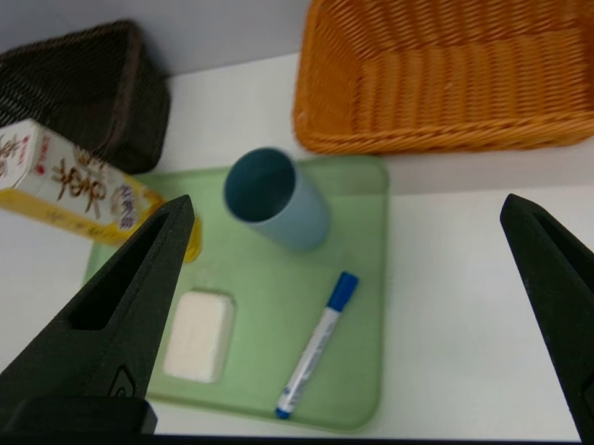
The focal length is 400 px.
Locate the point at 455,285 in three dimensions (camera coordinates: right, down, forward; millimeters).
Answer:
(143, 57, 356)

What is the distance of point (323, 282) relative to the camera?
1.319 ft

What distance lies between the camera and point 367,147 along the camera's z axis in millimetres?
343

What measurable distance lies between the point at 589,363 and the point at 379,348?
298mm

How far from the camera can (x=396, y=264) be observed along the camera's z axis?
38.2 centimetres

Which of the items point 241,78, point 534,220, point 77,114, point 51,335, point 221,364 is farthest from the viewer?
point 77,114

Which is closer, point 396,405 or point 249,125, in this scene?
point 396,405

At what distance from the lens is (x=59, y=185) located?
0.311 m

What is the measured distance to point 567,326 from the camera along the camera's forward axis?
0.082 metres

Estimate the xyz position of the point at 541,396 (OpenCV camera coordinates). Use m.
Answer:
(0.191, 0.136, 0.303)

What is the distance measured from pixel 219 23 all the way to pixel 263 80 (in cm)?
8.5

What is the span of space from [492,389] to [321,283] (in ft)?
0.574

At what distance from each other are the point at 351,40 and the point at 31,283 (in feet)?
1.737

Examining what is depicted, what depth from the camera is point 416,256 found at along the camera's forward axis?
378mm

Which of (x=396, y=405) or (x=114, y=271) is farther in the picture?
(x=396, y=405)

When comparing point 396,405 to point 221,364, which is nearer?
point 396,405

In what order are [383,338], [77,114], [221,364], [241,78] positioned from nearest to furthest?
[383,338] → [221,364] → [241,78] → [77,114]

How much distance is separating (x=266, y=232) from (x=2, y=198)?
0.198 m

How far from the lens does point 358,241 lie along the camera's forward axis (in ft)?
1.323

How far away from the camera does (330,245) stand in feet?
1.359

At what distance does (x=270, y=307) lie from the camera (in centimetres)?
41.4

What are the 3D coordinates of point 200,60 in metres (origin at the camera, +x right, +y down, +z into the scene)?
(-0.134, -0.226, 0.562)

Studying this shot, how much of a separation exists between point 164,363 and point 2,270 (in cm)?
35.6
